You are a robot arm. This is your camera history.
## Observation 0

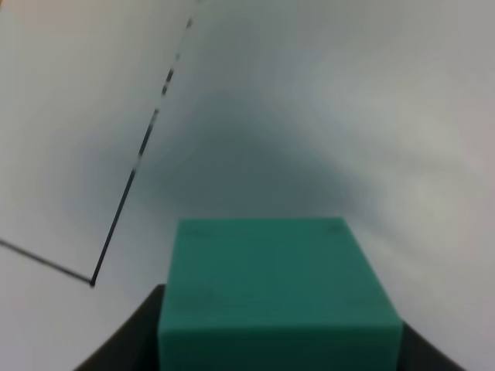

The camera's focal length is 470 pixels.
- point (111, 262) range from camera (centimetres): 24.8
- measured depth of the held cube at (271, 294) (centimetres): 9.9
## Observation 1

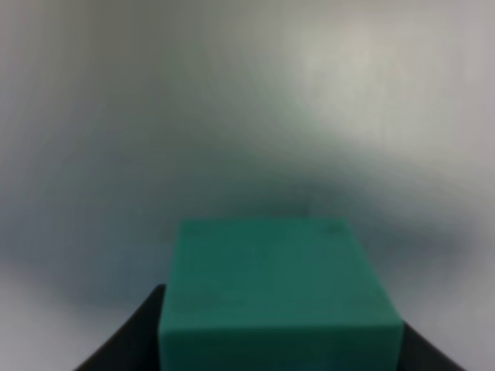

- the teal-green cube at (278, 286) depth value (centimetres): 10.0
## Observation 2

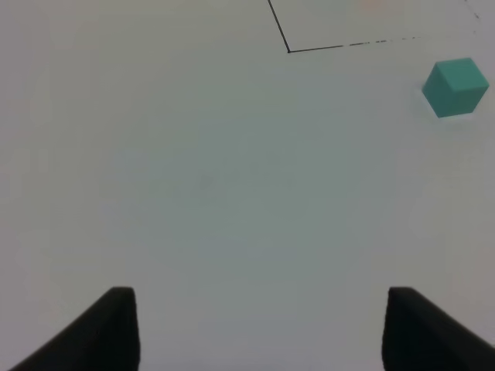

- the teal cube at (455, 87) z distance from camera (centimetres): 46.2
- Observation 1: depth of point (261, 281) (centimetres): 10.2
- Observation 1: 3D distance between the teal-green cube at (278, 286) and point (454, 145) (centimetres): 7.1
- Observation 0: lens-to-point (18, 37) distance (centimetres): 23.5
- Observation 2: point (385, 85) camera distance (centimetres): 51.3
